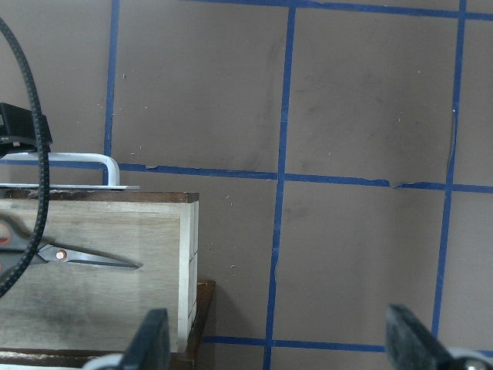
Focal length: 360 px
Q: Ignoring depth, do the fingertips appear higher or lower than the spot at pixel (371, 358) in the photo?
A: higher
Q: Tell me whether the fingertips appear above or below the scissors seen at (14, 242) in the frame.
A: below
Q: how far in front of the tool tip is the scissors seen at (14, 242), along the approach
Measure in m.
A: approx. 0.205m
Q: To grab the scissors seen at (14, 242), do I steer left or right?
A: left
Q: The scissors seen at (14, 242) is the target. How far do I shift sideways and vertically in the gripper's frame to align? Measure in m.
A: 0.256m to the left, 0.022m down
